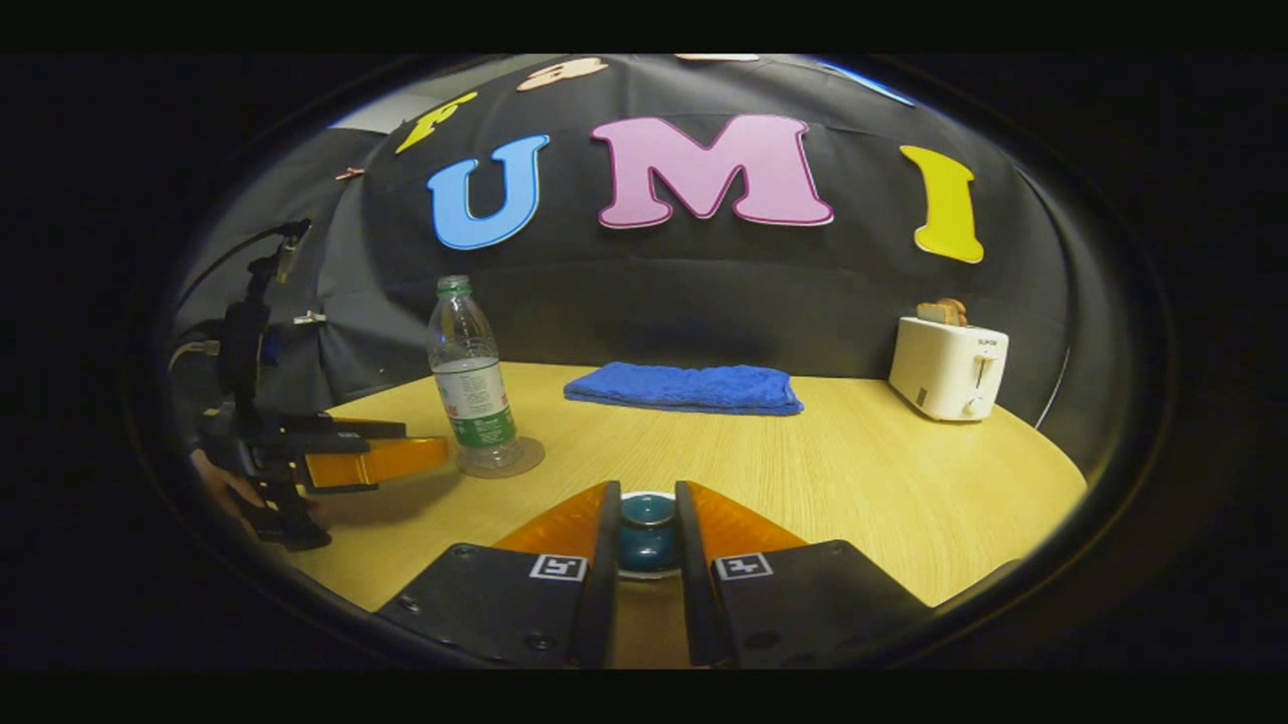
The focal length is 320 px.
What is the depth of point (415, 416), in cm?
41.5
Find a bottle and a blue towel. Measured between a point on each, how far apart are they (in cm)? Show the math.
Bottle: pixel (463, 343), depth ≈ 24.9 cm
Blue towel: pixel (731, 390), depth ≈ 46.0 cm
Gap in the image plane ≈ 29.2 cm
Depth gap = 46.0 - 24.9 = 21.1 cm
Straight-line distance = √(gap in the image plane² + depth gap²) = √(29.2² + 21.1²) = 36.0 cm
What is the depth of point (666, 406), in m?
0.451
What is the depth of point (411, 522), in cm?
19.1
